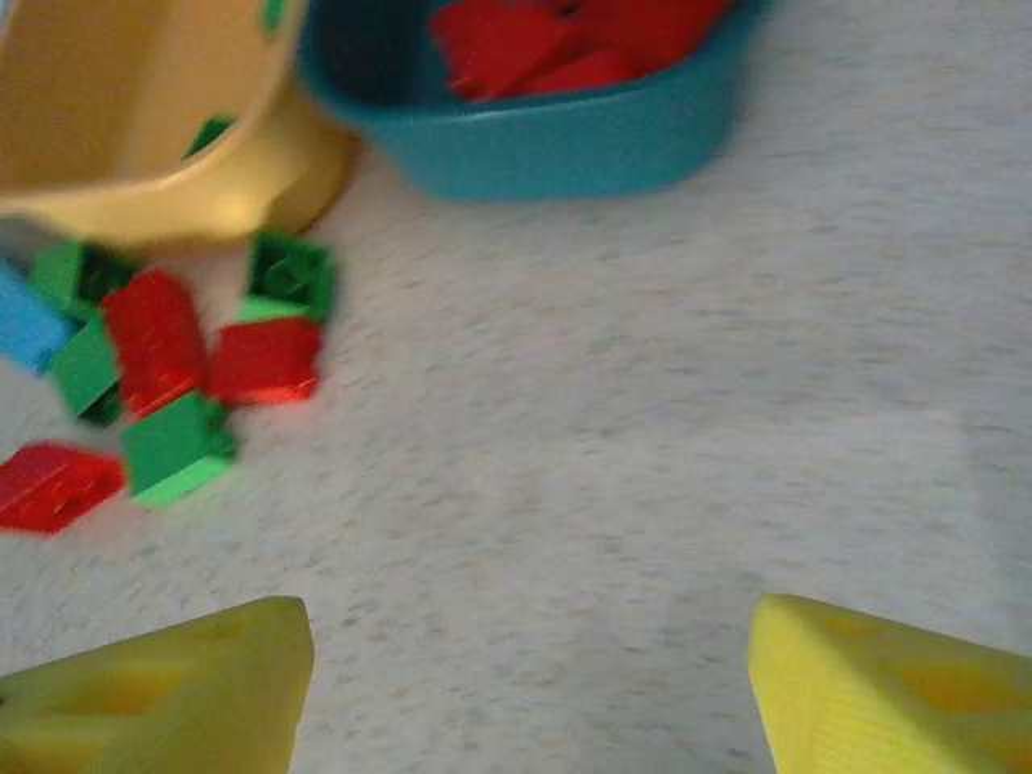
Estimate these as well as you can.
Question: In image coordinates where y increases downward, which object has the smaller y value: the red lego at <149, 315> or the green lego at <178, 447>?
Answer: The red lego

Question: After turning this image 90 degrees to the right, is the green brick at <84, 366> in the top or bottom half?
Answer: Top

